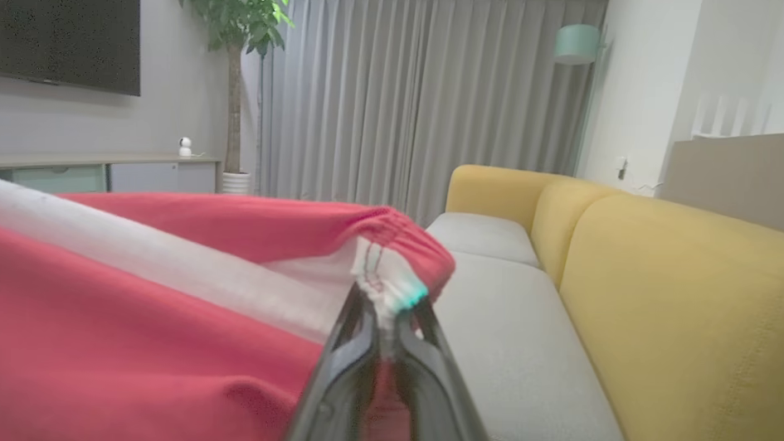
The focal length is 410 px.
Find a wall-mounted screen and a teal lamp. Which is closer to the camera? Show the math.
Wall-mounted screen: at (14, 7), depth: about 181.6 cm
Teal lamp: at (577, 43), depth: about 276.9 cm
Compare the depths: 181.6 < 276.9
Closer to the camera: wall-mounted screen
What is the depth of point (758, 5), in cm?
139.6
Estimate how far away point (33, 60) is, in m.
1.96
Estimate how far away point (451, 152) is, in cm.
367.6
